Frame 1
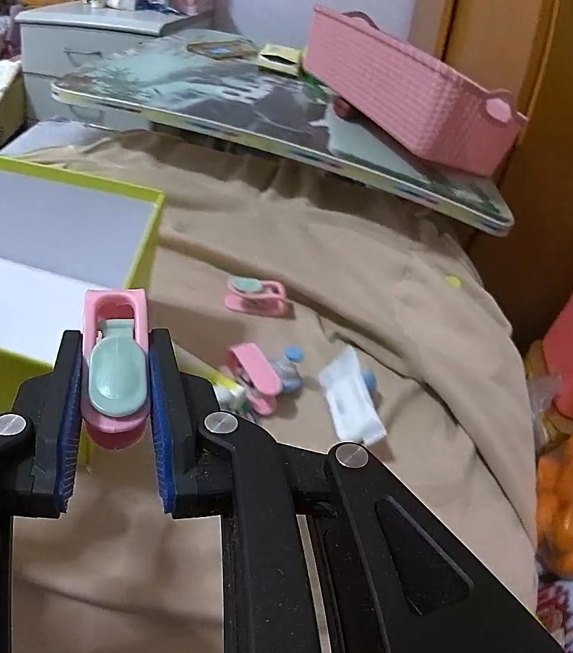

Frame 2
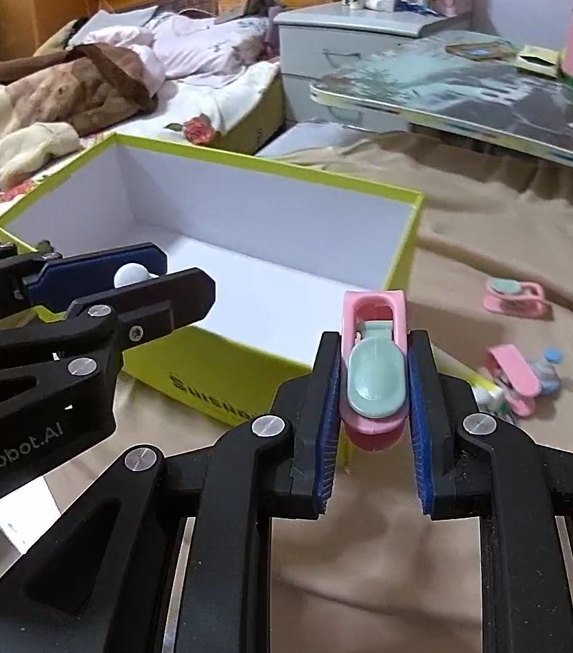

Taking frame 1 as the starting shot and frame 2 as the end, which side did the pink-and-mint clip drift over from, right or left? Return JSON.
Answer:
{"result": "left"}
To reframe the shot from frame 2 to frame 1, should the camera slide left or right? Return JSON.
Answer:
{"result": "right"}
